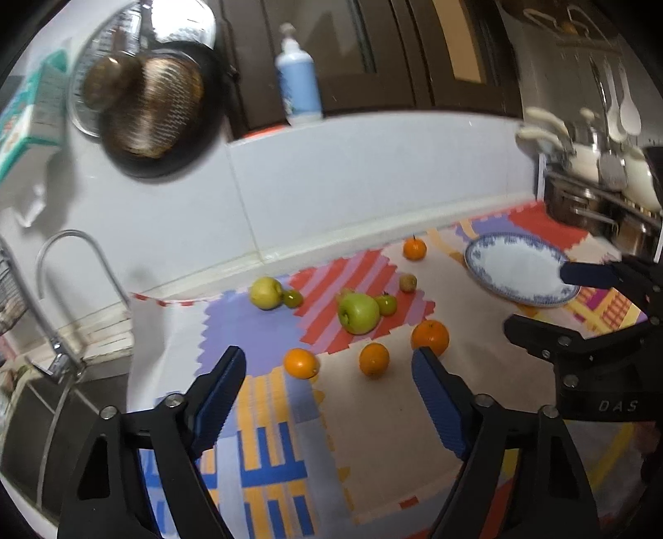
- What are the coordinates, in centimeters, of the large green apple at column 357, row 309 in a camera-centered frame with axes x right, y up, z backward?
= [3.2, -3.1, -28.2]
